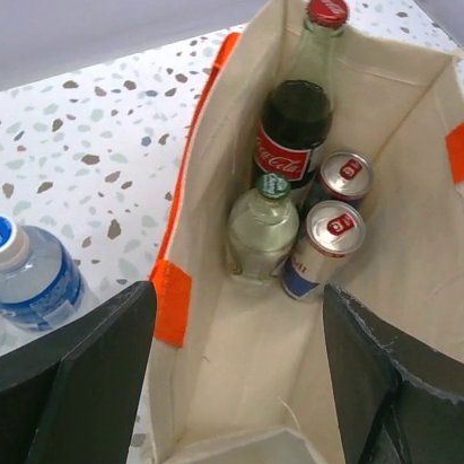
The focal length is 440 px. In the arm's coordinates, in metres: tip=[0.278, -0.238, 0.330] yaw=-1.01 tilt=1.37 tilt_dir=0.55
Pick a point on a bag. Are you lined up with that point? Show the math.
Bag: at (244, 409)
Where the gripper would land if it went straight down: (216, 412)
Offset right in the picture ≈ 0.027 m
Offset up in the picture ≈ 0.003 m
Picture right, in the arm's axes = (cos(yaw), sin(yaw)) = (cos(-1.01), sin(-1.01)) = (0.532, -0.847)
Picture up, in the arm's axes = (-sin(yaw), cos(yaw)) = (0.847, 0.532)
Move = offset right * picture right + offset up * picture up = 0.027 * (0.532, -0.847) + 0.003 * (0.847, 0.532) = (0.017, -0.021) m
Target = tip + move = (0.278, -0.238) + (0.017, -0.021) = (0.295, -0.259) m
Length of the move = sqrt(0.017^2 + (-0.021)^2) = 0.027 m
Lined up (within 0.02 m)? 0.027 >= 0.02, so no
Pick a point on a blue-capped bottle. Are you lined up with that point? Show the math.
Blue-capped bottle: at (25, 276)
Where the gripper would land if it went straight down: (216, 412)
Offset right in the picture ≈ -0.132 m
Offset up in the picture ≈ 0.059 m
Picture right, in the arm's axes = (cos(yaw), sin(yaw)) = (cos(-1.01), sin(-1.01)) = (0.532, -0.847)
Picture up, in the arm's axes = (-sin(yaw), cos(yaw)) = (0.847, 0.532)
Move = offset right * picture right + offset up * picture up = -0.132 * (0.532, -0.847) + 0.059 * (0.847, 0.532) = (-0.020, 0.143) m
Target = tip + move = (0.278, -0.238) + (-0.020, 0.143) = (0.258, -0.095) m
Length of the move = sqrt((-0.020)^2 + 0.143^2) = 0.144 m
Lined up (within 0.02 m)? 0.144 >= 0.02, so no
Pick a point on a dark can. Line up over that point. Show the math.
Dark can: at (343, 180)
Where the gripper would land if it went straight down: (216, 412)
Offset right in the picture ≈ 0.104 m
Offset up in the picture ≈ 0.183 m
Picture right, in the arm's axes = (cos(yaw), sin(yaw)) = (cos(-1.01), sin(-1.01)) = (0.532, -0.847)
Picture up, in the arm's axes = (-sin(yaw), cos(yaw)) = (0.847, 0.532)
Move = offset right * picture right + offset up * picture up = 0.104 * (0.532, -0.847) + 0.183 * (0.847, 0.532) = (0.210, 0.009) m
Target = tip + move = (0.278, -0.238) + (0.210, 0.009) = (0.488, -0.229) m
Length of the move = sqrt(0.210^2 + 0.009^2) = 0.210 m
Lined up before the move (within 0.02 m)? 0.210 >= 0.02, so no
